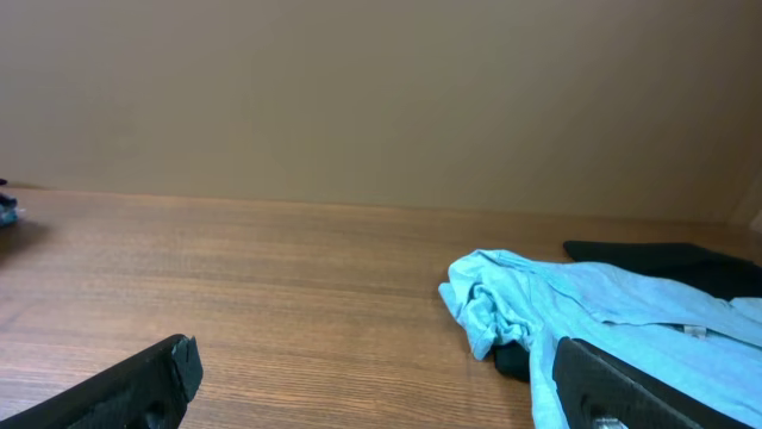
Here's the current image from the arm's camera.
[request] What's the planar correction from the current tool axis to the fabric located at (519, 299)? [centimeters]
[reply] 13.7 centimeters right, 16.1 centimeters down
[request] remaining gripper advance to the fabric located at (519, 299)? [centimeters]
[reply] roughly 23.6 centimeters
